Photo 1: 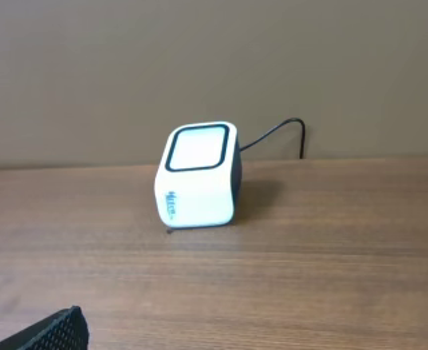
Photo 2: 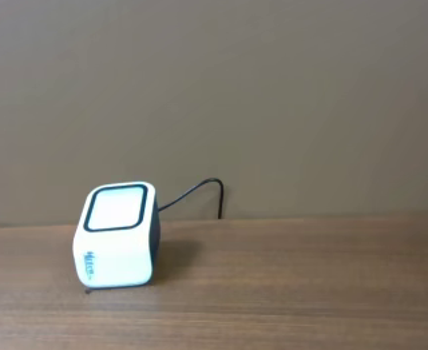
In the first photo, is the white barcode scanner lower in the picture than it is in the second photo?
No
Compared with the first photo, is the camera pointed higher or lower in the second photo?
Higher
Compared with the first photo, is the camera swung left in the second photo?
No
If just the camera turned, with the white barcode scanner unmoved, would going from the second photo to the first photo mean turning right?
No
